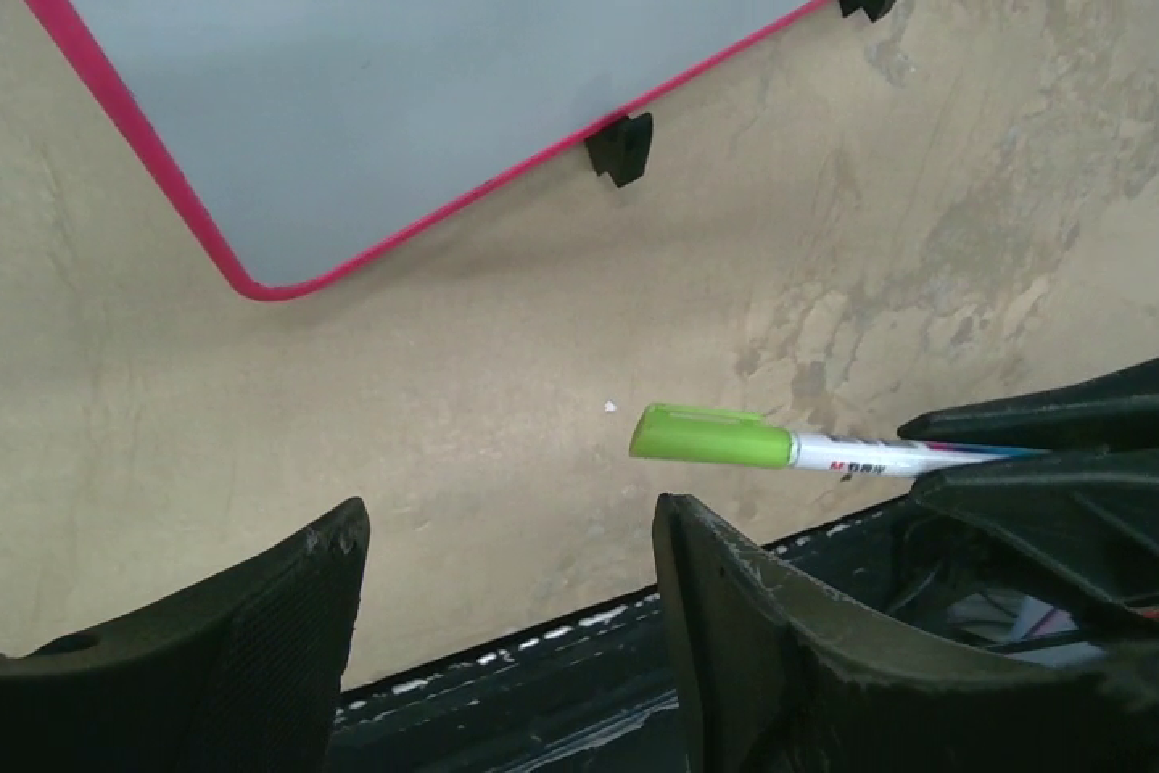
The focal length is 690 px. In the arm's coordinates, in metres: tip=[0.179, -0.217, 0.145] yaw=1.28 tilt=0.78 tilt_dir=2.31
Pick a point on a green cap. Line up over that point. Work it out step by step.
Green cap: at (680, 434)
Spot straight below the gripper: (380, 400)
Offset right in the image ≈ 0.047 m
Offset up in the image ≈ 0.010 m, after correcting for the viewing angle (in raw pixels, the point is below the landing spot)
Image right, in the arm's axes = (cos(yaw), sin(yaw)) = (cos(1.28), sin(1.28)) = (0.287, 0.958)
Image up, in the arm's axes = (-sin(yaw), cos(yaw)) = (-0.958, 0.287)
Move = offset right × image right + offset up × image up = 0.047 × (0.287, 0.958) + 0.010 × (-0.958, 0.287) = (0.004, 0.048) m
New position = tip + move = (0.179, -0.217) + (0.004, 0.048) = (0.183, -0.169) m
Distance to move = √(0.004² + 0.048²) = 0.048 m
Lined up before moving (within 0.02 m)? 0.048 ≥ 0.02, so no
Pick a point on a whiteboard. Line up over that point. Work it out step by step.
Whiteboard: at (325, 119)
Spot straight below the gripper: (380, 400)
Offset right in the image ≈ -0.028 m
Offset up in the image ≈ 0.087 m
Image right, in the arm's axes = (cos(yaw), sin(yaw)) = (cos(1.28), sin(1.28)) = (0.287, 0.958)
Image up, in the arm's axes = (-sin(yaw), cos(yaw)) = (-0.958, 0.287)
Move = offset right × image right + offset up × image up = -0.028 × (0.287, 0.958) + 0.087 × (-0.958, 0.287) = (-0.091, -0.002) m
New position = tip + move = (0.179, -0.217) + (-0.091, -0.002) = (0.088, -0.219) m
Distance to move = √((-0.091)² + (-0.002)²) = 0.091 m
Lined up before moving (within 0.02 m)? 0.091 ≥ 0.02, so no
